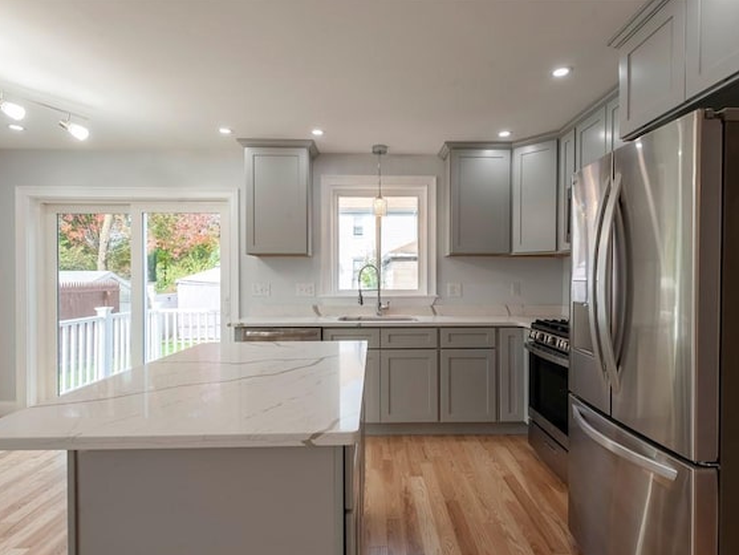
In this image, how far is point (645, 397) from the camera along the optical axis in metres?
1.27

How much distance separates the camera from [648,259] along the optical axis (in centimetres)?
126

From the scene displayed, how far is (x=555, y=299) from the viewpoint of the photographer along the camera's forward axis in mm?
3591

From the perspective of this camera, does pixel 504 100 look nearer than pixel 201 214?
Yes

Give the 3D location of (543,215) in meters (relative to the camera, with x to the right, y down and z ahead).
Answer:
(1.42, -0.50, 3.09)

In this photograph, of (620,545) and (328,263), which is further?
(328,263)

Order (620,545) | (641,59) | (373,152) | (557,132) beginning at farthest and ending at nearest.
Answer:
(373,152) > (557,132) > (641,59) > (620,545)

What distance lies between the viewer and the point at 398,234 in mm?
3762

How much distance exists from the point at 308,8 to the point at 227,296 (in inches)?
107

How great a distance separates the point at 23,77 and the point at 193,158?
55.5 inches

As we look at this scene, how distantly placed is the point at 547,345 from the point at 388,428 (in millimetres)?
1436

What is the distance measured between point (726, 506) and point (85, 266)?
4720 millimetres

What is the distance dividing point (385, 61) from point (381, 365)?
2132 millimetres

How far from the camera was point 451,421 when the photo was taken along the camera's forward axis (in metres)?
3.09

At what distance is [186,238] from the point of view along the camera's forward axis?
379 cm

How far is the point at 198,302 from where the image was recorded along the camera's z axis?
12.4ft

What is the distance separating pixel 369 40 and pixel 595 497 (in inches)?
88.9

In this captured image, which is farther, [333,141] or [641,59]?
[333,141]

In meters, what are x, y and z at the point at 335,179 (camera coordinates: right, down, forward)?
(-0.32, -0.92, 3.69)

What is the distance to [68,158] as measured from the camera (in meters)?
3.75

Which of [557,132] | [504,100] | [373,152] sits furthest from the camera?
[373,152]

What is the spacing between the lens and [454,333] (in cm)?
311

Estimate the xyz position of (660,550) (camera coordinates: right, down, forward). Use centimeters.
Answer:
(95, 89, 122)
